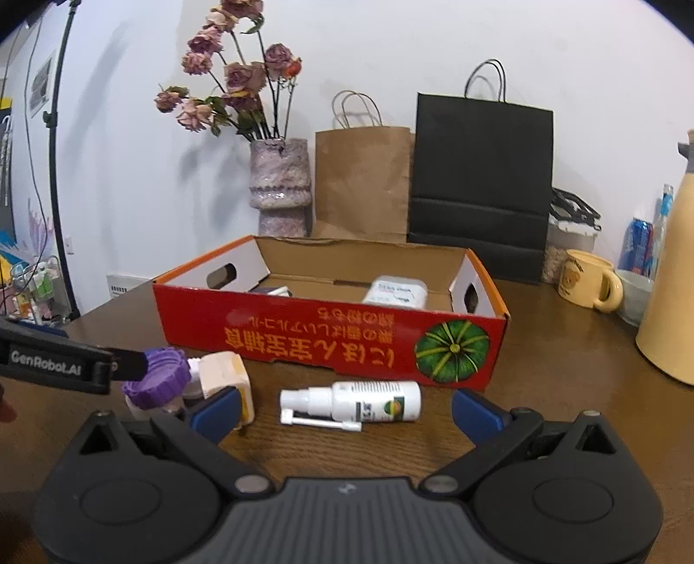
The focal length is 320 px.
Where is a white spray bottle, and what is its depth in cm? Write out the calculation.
Location: (351, 403)
Endpoints: (279, 406), (421, 405)
Size in the image = sqrt((421 - 279)^2 + (406 - 405)^2) = 142 px
True size: about 10.1 cm
Depth = focal length * true size / size in the image = 320 * 10.1 / 142 = 22.8 cm
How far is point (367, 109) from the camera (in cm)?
60.7
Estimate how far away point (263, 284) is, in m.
0.487
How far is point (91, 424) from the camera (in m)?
0.064
